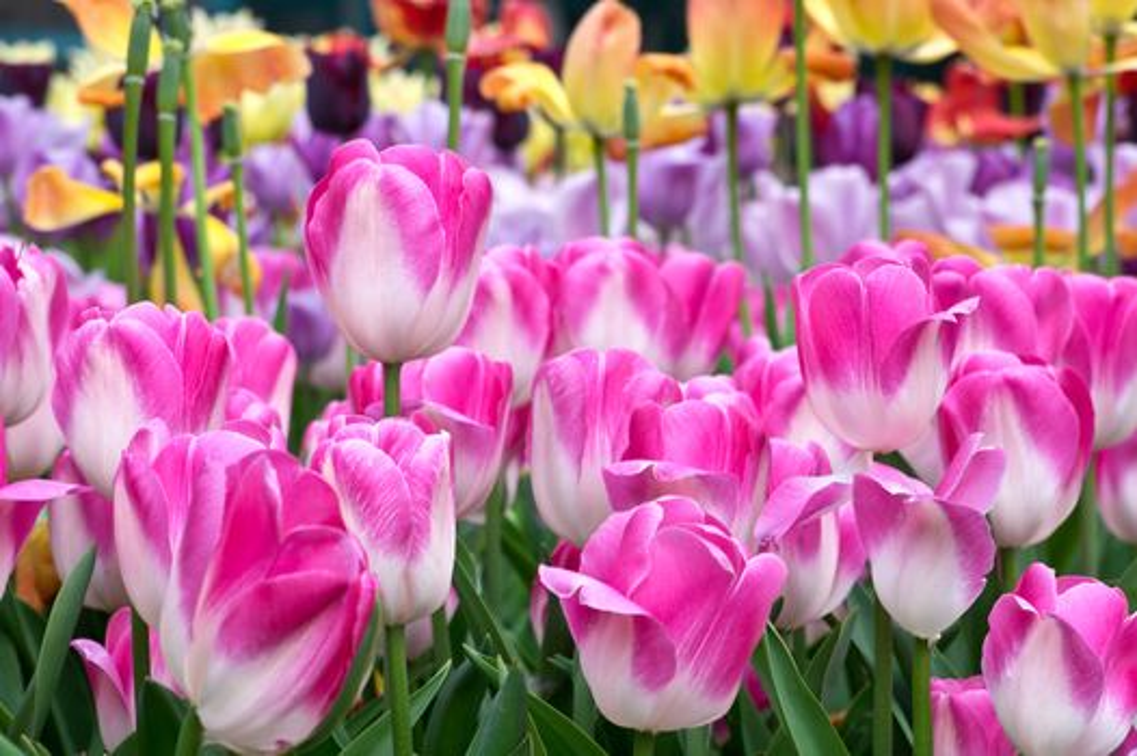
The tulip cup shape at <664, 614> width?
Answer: about 6.9 cm
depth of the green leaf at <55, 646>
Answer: about 97.7 cm
